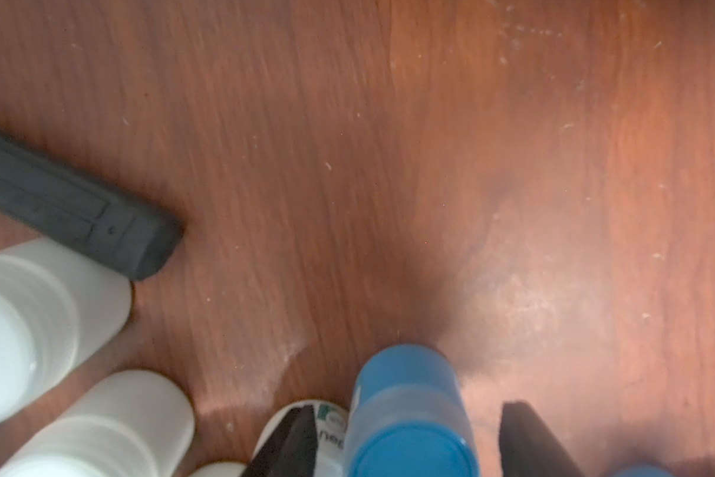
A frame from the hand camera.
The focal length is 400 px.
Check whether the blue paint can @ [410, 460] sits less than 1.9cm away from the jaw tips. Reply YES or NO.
YES
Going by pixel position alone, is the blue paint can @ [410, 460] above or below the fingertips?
below
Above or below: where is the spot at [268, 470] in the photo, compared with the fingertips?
below
